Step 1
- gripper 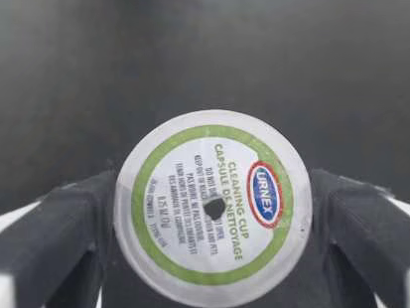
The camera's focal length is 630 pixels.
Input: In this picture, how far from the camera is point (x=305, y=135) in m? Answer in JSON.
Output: {"answer_m": 0.370}
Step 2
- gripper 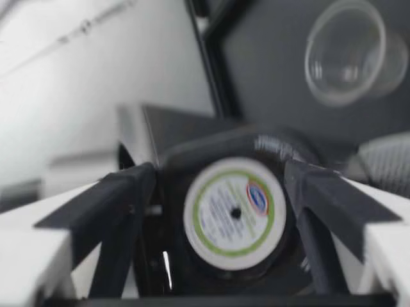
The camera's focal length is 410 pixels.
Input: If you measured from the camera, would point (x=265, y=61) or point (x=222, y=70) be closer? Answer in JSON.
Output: {"answer": "point (x=265, y=61)"}
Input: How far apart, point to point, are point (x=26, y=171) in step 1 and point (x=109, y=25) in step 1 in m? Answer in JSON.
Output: {"answer_m": 0.116}
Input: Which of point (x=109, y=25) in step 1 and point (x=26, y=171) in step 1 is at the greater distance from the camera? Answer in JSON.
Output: {"answer": "point (x=109, y=25) in step 1"}
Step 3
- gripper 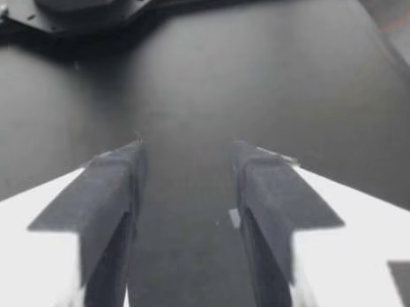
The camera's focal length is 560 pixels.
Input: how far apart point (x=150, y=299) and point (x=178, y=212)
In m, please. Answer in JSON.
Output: {"answer_m": 0.079}
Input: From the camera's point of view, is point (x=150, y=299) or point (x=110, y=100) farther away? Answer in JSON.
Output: {"answer": "point (x=110, y=100)"}
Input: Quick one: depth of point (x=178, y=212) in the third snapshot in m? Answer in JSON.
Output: {"answer_m": 0.468}
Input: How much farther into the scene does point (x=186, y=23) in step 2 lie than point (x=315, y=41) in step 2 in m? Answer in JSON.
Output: {"answer_m": 0.296}
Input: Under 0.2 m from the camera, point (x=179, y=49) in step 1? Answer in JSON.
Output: {"answer": false}
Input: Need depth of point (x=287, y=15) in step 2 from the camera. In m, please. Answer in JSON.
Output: {"answer_m": 0.549}
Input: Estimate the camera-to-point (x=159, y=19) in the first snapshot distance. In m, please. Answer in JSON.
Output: {"answer_m": 0.412}
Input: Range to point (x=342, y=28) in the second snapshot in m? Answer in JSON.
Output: {"answer_m": 0.423}
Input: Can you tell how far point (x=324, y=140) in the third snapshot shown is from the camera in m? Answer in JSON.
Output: {"answer_m": 0.513}
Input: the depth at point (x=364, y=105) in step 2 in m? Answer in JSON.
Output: {"answer_m": 0.451}
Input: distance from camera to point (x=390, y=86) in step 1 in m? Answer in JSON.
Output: {"answer_m": 0.394}
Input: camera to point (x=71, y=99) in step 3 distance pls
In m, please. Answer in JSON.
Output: {"answer_m": 0.564}
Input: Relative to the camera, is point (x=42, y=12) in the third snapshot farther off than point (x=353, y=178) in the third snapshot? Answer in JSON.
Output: {"answer": true}
